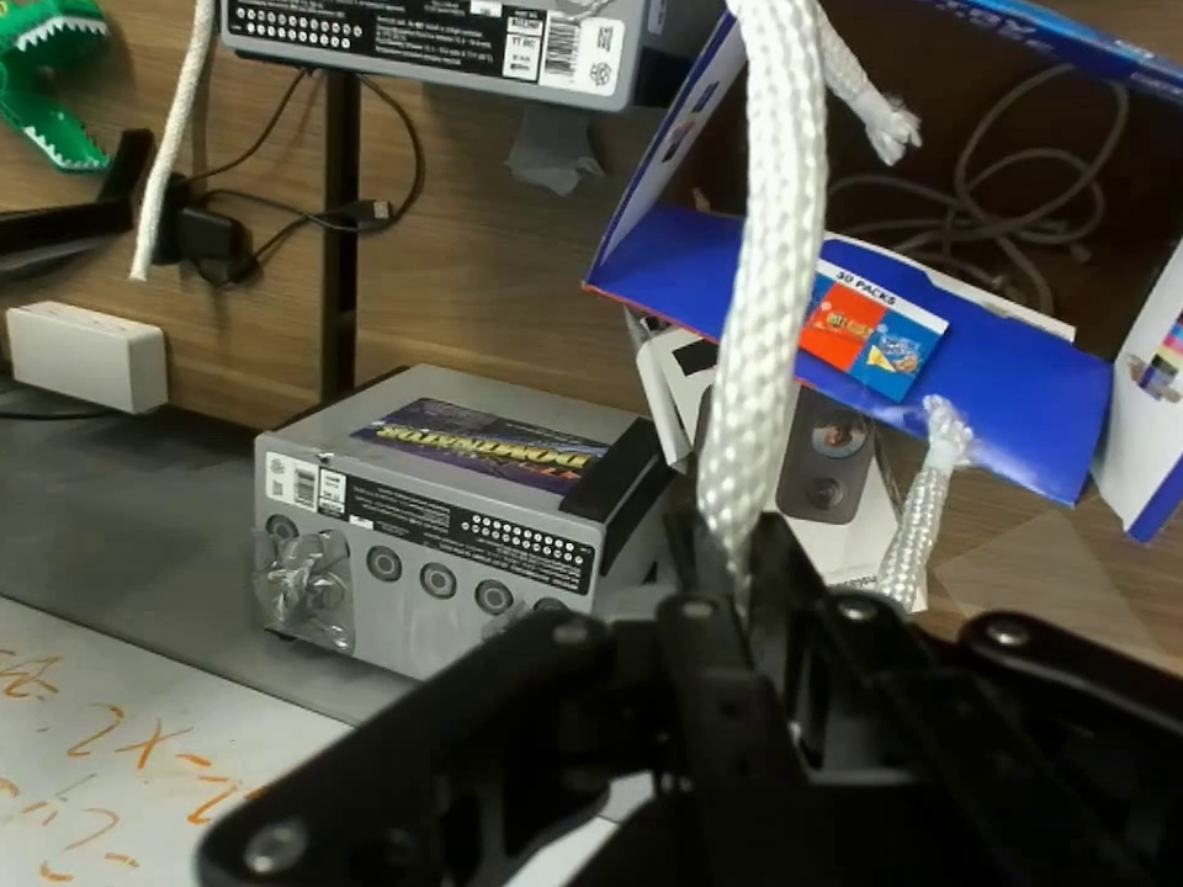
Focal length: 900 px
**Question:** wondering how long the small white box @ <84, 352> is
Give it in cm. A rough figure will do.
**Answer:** Roughly 16 centimeters at its longest.

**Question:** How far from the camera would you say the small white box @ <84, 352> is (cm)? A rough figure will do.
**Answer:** Roughly 82 centimeters.

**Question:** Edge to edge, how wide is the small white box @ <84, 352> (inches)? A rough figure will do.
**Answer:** About 3 inches, judging by the image.

